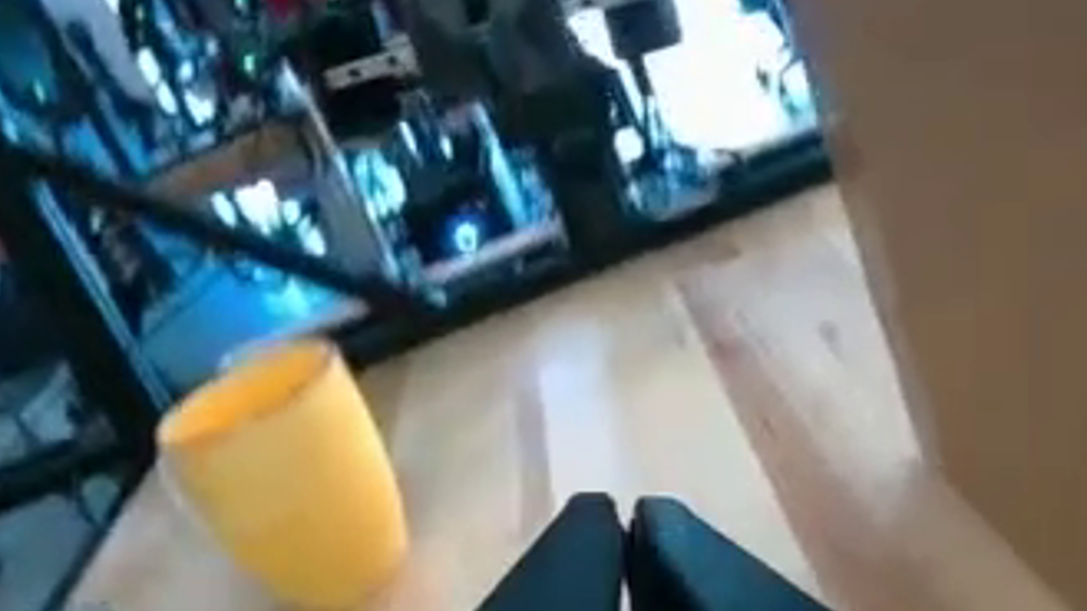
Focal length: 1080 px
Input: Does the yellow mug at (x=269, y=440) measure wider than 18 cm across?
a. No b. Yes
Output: a.
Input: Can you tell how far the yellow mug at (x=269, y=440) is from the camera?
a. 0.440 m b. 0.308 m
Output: a.
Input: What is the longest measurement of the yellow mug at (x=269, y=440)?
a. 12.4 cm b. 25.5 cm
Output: a.
